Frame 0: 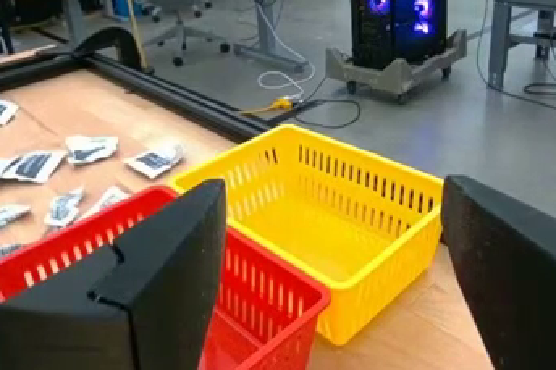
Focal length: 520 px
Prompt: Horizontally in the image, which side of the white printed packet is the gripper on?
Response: right

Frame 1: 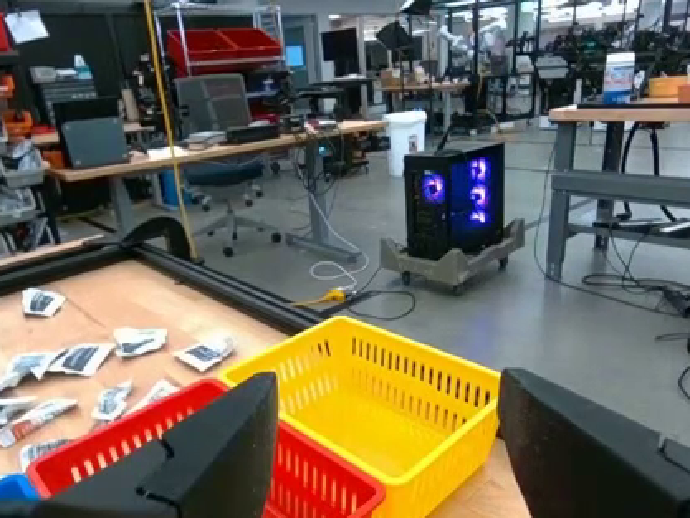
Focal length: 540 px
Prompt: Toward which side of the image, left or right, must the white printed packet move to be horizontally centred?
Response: right

